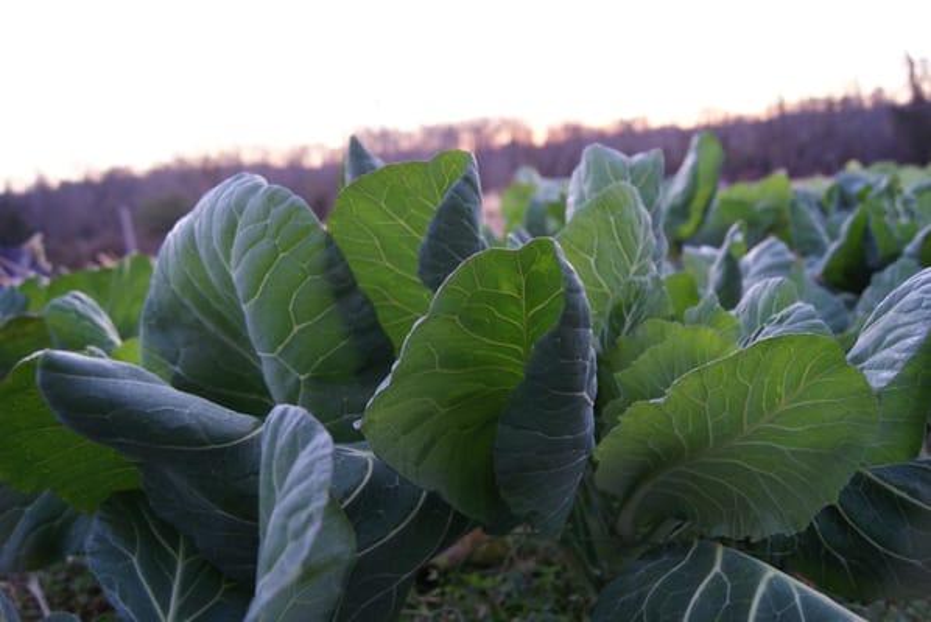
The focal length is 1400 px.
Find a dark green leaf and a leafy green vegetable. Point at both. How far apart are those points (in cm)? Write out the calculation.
Dark green leaf: pixel (263, 308), depth ≈ 119.9 cm
Leafy green vegetable: pixel (494, 391), depth ≈ 116.3 cm
Offset in the image plane ≈ 20.9 cm
Depth offset = 119.9 − 116.3 = 3.6 cm
Straight-line distance = √(offset in the image plane² + depth offset²) = √(20.9² + 3.6²) = 21.2 cm
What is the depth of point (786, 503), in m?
1.184
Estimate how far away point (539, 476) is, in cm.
114.8
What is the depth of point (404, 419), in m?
1.111
